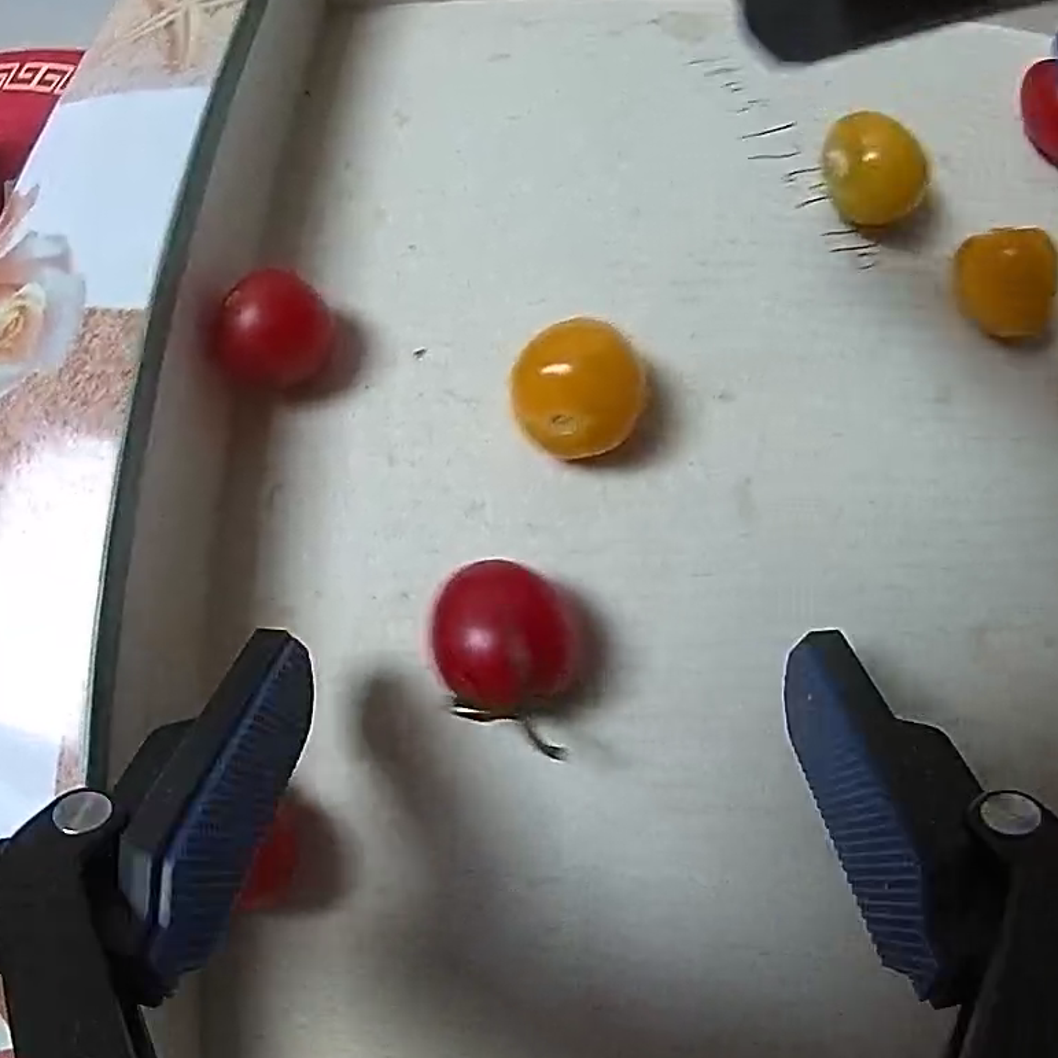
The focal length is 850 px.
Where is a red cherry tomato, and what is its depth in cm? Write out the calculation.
Position in the image: (276, 330)
Opposite edges: (267, 385), (281, 269)
Apparent size = √((281 - 267)² + (385 - 269)²) = 117 px
Actual size ≈ 2.1 cm
Distance = focal length · actual size / apparent size = 850 · 2.1 / 117 = 15.3 cm
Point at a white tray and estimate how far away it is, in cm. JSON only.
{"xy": [581, 1010], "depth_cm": 11.2}
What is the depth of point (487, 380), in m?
0.15
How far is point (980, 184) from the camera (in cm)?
16.5
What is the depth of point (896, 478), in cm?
14.2
